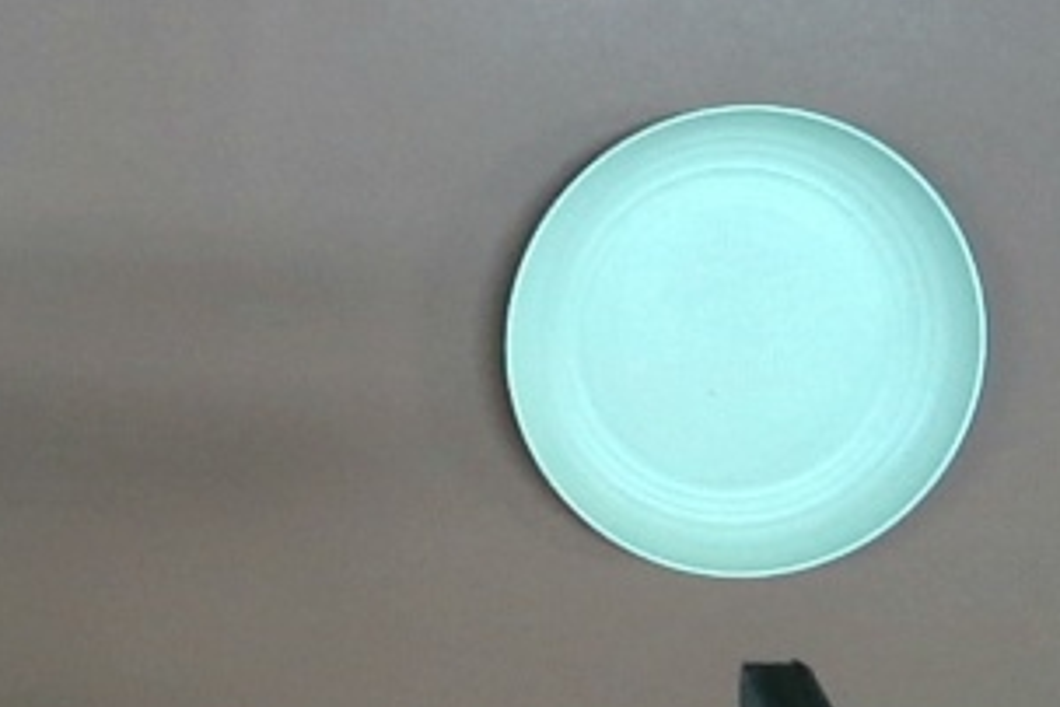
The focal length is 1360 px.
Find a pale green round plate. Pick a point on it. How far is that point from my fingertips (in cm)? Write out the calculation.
Where the fingertips would meet: pixel (342, 691), depth ≈ 16.4 cm
Pale green round plate: pixel (746, 306), depth ≈ 64.6 cm
Forward = object depth - fingertip depth = 64.6 - 16.4 = 48.2 cm
Right of the fingertips ≈ 16.1 cm
Down from the fingertips ≈ -0.8 cm
Total distance = √(forward² + right² + down²) = √(48.2² + 16.1² + (-0.8)²) = 50.8 cm
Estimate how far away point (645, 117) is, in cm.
64.7
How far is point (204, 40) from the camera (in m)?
0.647
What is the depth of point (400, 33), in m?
0.645
